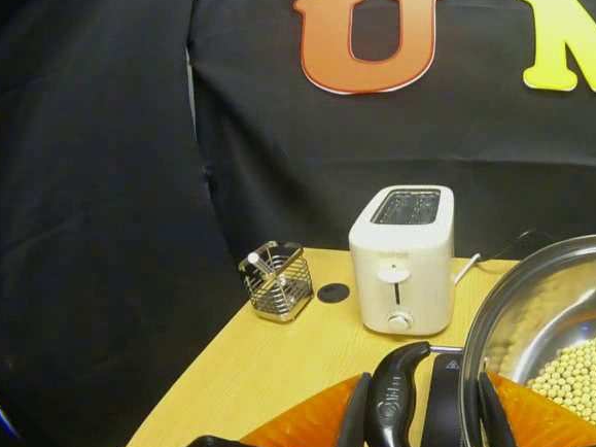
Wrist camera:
Question: Estimate the camera's range to the spot at pixel column 493, row 71.
Answer: around 47.2 cm

Question: Estimate the camera's range to the spot at pixel column 410, row 55.
Answer: around 52.7 cm

Question: Estimate the camera's range to the spot at pixel column 394, row 5.
Answer: around 50.7 cm

Question: Estimate the camera's range to the spot at pixel column 495, row 243.
Answer: around 56.8 cm

